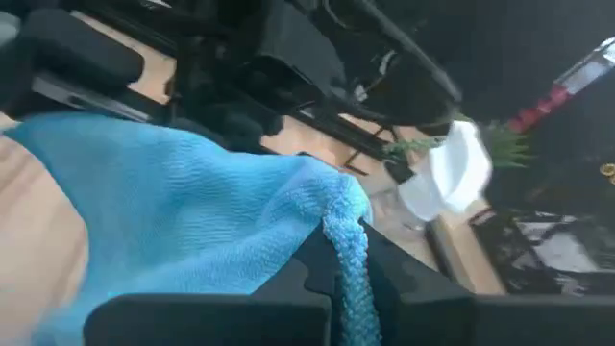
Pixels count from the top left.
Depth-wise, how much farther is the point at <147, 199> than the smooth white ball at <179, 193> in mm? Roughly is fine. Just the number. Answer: Smooth white ball not visible
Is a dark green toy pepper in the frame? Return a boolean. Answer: False
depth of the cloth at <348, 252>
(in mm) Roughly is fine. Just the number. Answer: 79
